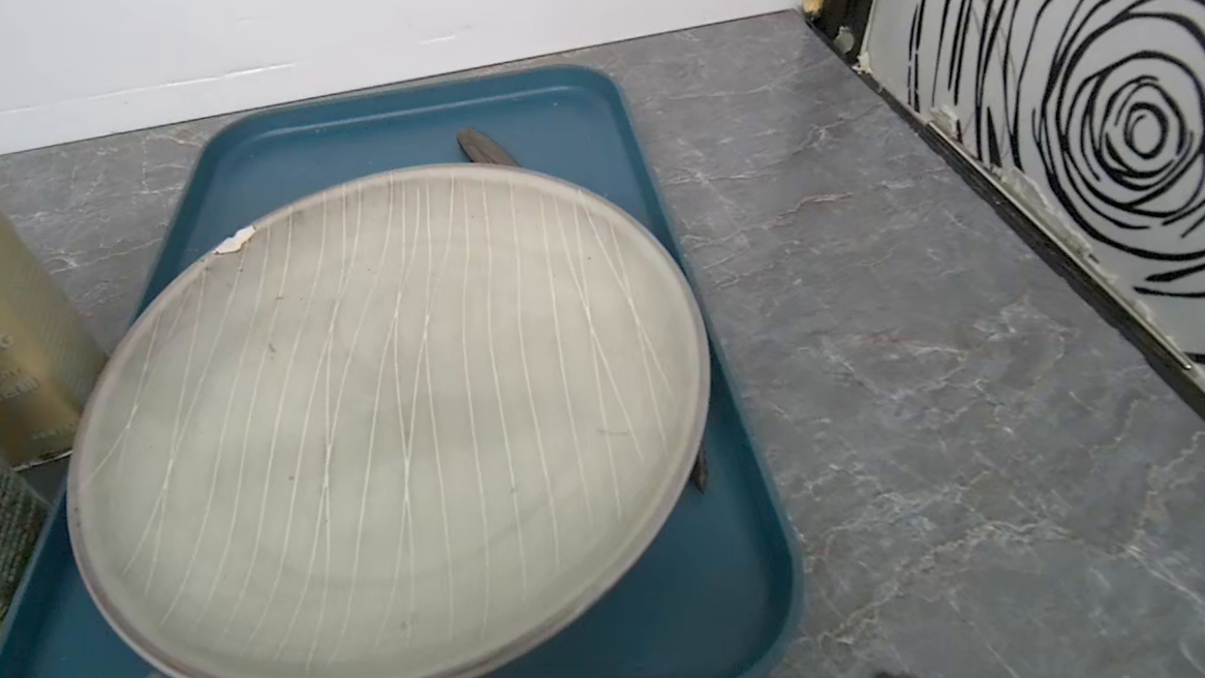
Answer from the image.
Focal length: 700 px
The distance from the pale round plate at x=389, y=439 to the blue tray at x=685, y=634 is 10.6 centimeters.
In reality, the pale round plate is 19.6 centimeters wide.
